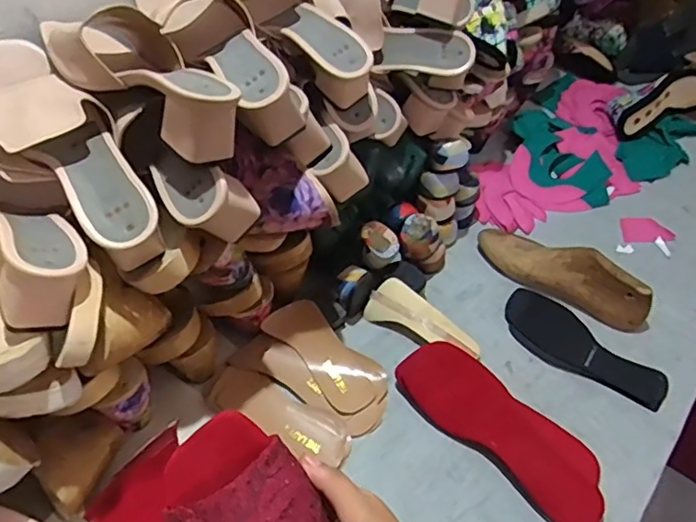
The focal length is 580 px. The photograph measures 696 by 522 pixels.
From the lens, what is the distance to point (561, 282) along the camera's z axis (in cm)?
76.4

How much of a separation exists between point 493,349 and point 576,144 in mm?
488

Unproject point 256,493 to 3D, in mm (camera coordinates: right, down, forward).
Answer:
(-53, 138, 346)

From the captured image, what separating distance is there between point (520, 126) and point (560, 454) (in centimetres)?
61.3

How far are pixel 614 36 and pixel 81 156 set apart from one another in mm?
1130

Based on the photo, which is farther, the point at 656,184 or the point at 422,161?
the point at 656,184

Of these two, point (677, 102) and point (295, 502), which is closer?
point (295, 502)

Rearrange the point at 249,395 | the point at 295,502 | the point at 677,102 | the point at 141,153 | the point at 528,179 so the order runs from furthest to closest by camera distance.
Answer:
1. the point at 677,102
2. the point at 528,179
3. the point at 249,395
4. the point at 141,153
5. the point at 295,502

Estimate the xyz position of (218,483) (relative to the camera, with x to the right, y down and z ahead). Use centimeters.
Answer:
(-8.0, 13.8, 36.5)

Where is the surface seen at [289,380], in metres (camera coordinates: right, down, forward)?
(-0.068, 0.138, 0.678)

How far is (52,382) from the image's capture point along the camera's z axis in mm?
485

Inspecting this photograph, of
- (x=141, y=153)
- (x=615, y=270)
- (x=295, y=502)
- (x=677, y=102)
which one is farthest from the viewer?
(x=677, y=102)

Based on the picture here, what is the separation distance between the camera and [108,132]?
1.765 ft

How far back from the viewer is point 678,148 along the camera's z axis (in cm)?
104.2

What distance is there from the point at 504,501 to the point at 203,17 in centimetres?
59.8

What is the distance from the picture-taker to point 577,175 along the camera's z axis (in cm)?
94.8

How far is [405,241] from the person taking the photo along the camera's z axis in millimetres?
773

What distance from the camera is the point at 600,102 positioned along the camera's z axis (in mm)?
1104

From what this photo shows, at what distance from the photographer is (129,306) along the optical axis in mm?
540

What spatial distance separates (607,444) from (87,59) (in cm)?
65.3

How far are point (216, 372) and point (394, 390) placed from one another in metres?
0.207

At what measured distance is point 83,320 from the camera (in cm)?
46.7

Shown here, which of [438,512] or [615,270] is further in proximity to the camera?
[615,270]
